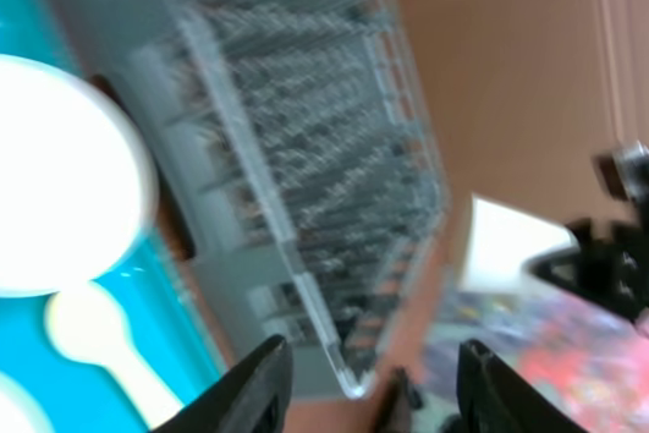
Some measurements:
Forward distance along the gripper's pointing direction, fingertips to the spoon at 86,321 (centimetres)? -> 11.8 cm in the pointing direction.
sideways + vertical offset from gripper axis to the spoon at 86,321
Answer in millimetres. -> It's 179 mm left and 94 mm down in the gripper's frame.
